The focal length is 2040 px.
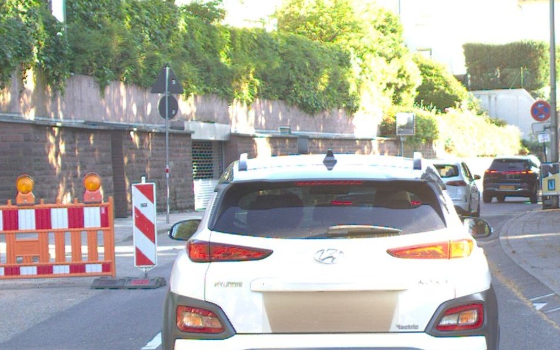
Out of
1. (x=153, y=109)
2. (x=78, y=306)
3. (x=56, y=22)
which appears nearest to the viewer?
(x=78, y=306)

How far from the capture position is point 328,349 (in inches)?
396

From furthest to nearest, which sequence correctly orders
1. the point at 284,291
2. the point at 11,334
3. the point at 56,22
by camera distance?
1. the point at 56,22
2. the point at 11,334
3. the point at 284,291

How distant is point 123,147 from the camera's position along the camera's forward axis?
5105 centimetres

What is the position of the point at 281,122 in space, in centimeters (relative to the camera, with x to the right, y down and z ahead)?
(7, -179, 7074)

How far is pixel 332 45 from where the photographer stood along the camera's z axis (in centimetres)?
7772

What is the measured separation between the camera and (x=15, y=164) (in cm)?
4354

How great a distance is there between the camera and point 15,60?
43496 millimetres

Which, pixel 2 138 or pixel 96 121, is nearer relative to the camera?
pixel 2 138

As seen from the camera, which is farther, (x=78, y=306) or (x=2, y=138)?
(x=2, y=138)

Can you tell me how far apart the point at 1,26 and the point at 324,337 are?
33.6 meters

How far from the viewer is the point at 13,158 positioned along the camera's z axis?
143 ft

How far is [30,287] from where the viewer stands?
1032 inches

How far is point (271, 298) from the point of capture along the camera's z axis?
33.0 feet

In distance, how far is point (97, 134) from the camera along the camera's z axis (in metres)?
48.5

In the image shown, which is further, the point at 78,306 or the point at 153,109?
the point at 153,109

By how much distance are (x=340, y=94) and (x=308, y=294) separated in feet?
223

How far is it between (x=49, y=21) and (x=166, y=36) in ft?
41.3

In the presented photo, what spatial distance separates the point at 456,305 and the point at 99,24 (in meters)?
43.0

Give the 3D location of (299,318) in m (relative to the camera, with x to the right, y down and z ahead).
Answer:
(0.10, 0.70, 10.03)

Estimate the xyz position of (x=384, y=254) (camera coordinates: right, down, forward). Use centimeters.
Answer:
(52, 39, 1009)

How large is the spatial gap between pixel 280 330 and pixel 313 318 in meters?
0.18

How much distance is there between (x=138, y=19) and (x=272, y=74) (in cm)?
1380
